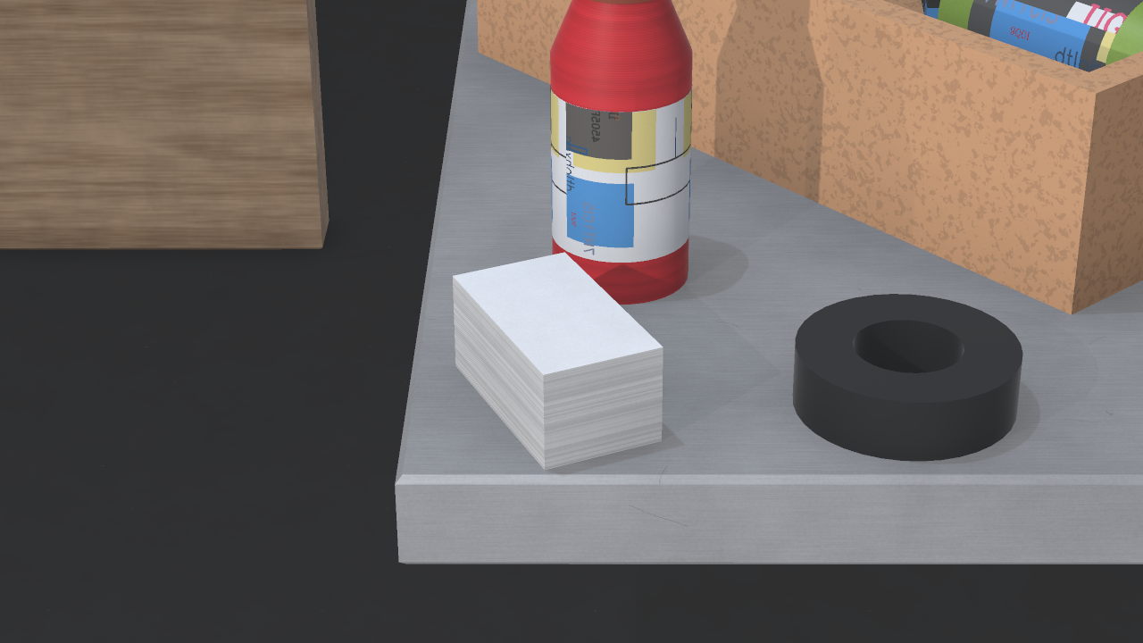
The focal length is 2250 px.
Query: How far into the scene is the block at (558, 360), counting from the camera, in centimeters? Tell me briefly.
Result: It's roughly 62.3 centimetres from the lens.
Query: Looking at this photo, what's the depth of the surface at (921, 2), in centimeters? Tell me briefly.
Result: About 95.0 centimetres from the camera.
Query: how far apart the surface at (673, 129) and the block at (558, 360)
(Unit: centimeters) Tell me briefly.
Result: About 10.7 centimetres apart.
